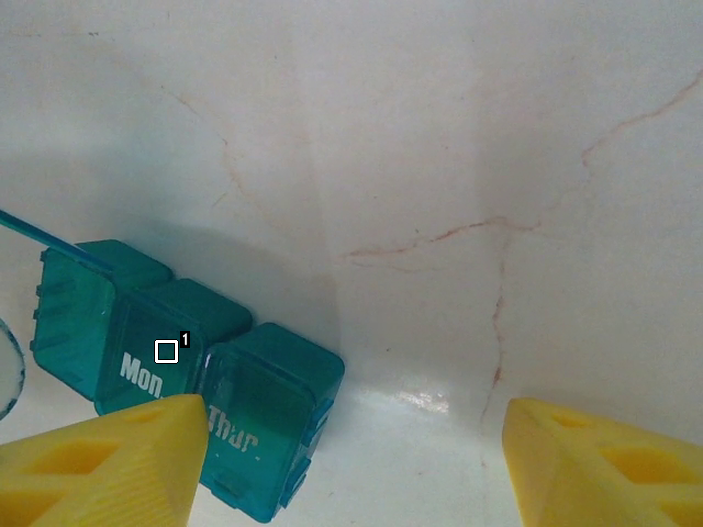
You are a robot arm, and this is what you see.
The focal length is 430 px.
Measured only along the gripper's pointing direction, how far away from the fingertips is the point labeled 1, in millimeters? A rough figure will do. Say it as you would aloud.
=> Thirteen millimetres
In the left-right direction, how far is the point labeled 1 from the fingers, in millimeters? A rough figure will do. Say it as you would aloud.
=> Left forty-five millimetres
